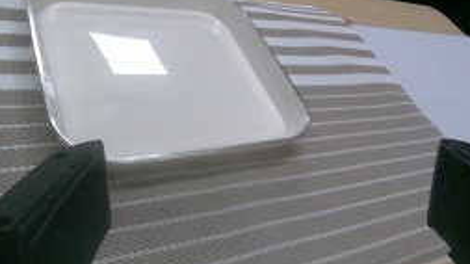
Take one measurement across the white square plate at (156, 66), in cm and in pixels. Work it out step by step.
Physical span ~ 14.9 cm
Edge pixels: (41, 74), (266, 47)
Apparent span = sqrt((266 - 41)**2 + (74 - 47)**2) = 227 px
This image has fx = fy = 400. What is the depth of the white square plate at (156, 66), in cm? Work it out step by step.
Depth = focal length * physical span / apparent span = 400 * 14.9 / 227 = 26.3 cm
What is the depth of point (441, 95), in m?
0.376
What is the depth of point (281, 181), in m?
0.232
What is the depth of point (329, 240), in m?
0.217
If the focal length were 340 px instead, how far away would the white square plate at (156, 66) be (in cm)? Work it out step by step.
Depth = focal length * physical span / apparent span = 340 * 14.9 / 227 = 22.3 cm
